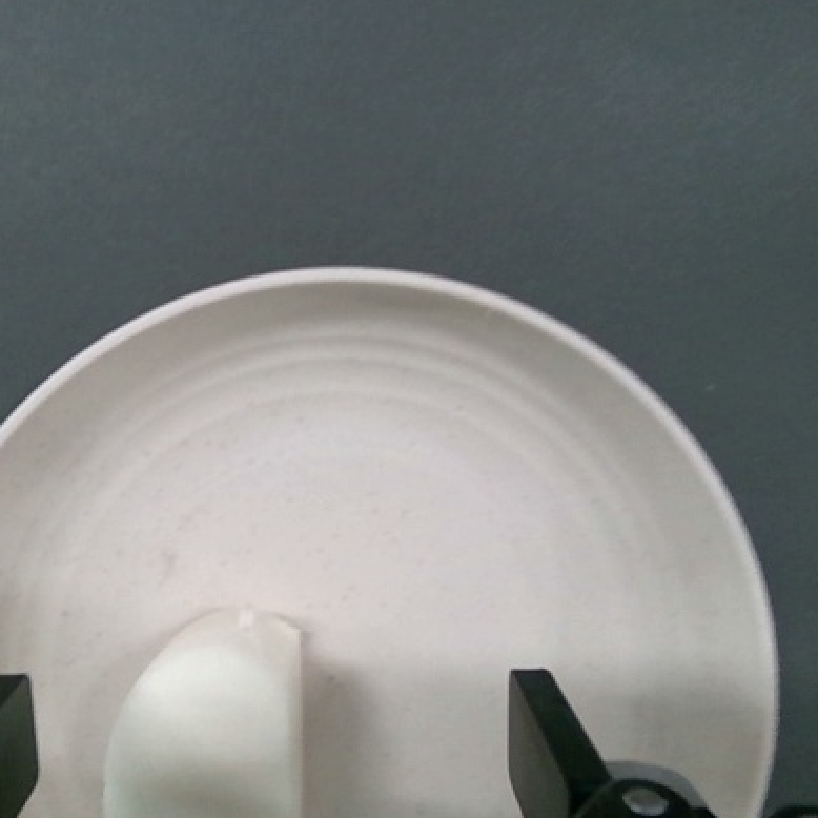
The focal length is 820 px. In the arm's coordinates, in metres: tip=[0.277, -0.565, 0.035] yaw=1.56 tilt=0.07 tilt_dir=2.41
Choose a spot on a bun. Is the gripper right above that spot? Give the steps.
Bun: pixel (211, 755)
Where the gripper would land: (275, 710)
Offset right in the picture: about -0.013 m
Offset up in the picture: about -0.006 m
Picture right, in the arm's axes = (cos(yaw), sin(yaw)) = (cos(1.56), sin(1.56)) = (0.011, 1.000)
Picture up, in the arm's axes = (-sin(yaw), cos(yaw)) = (-1.000, 0.011)
Move = offset right * picture right + offset up * picture up = -0.013 * (0.011, 1.000) + (-0.006) * (-1.000, 0.011) = (0.006, -0.013) m
Goal = tip + move = (0.277, -0.565) + (0.006, -0.013) = (0.283, -0.578) m
Length of the move = sqrt(0.006^2 + (-0.013)^2) = 0.014 m
Lined up (within 0.02 m)? 0.014 < 0.02, so yes
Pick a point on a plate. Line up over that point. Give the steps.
Plate: pixel (491, 493)
Where the gripper would land: (275, 710)
Offset right in the picture: about 0.053 m
Offset up in the picture: about 0.042 m
Picture right, in the arm's axes = (cos(yaw), sin(yaw)) = (cos(1.56), sin(1.56)) = (0.011, 1.000)
Picture up, in the arm's axes = (-sin(yaw), cos(yaw)) = (-1.000, 0.011)
Move = offset right * picture right + offset up * picture up = 0.053 * (0.011, 1.000) + 0.042 * (-1.000, 0.011) = (-0.041, 0.053) m
Goal = tip + move = (0.277, -0.565) + (-0.041, 0.053) = (0.236, -0.512) m
Length of the move = sqrt((-0.041)^2 + 0.053^2) = 0.067 m
Lined up before moving (within 0.02 m)? 0.067 >= 0.02, so no
